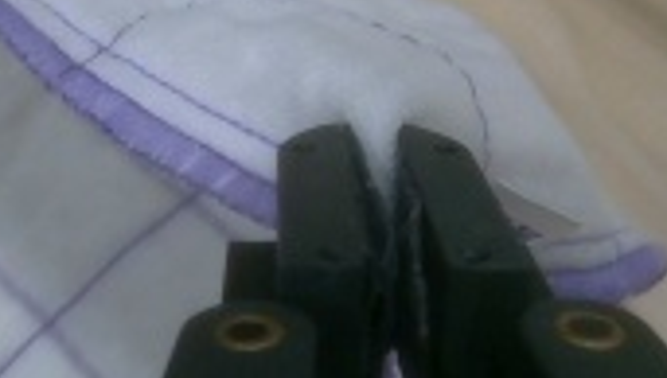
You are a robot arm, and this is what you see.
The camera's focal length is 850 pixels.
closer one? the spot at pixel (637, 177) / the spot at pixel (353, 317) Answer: the spot at pixel (353, 317)
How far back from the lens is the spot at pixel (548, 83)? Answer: ~8.4 inches
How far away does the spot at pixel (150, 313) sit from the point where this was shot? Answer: ~7.8 inches
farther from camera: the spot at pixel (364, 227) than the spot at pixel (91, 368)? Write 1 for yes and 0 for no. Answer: 0
